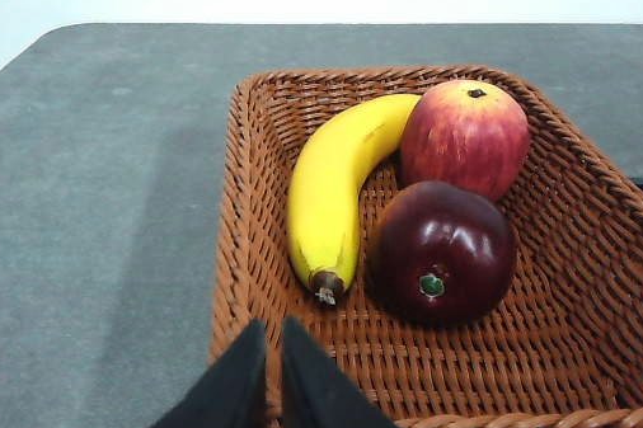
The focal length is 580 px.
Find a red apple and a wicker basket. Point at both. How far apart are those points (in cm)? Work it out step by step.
Red apple: pixel (465, 135), depth ≈ 30.8 cm
Wicker basket: pixel (553, 386), depth ≈ 24.0 cm
Gap across the image ≈ 11.2 cm
Depth gap = 30.8 - 24.0 = 6.8 cm
Straight-line distance = √(gap across the image² + depth gap²) = √(11.2² + 6.8²) = 13.1 cm
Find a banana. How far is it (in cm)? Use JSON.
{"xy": [345, 150], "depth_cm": 32.8}
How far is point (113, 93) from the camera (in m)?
0.523
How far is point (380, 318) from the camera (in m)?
0.270
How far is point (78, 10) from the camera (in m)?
0.695
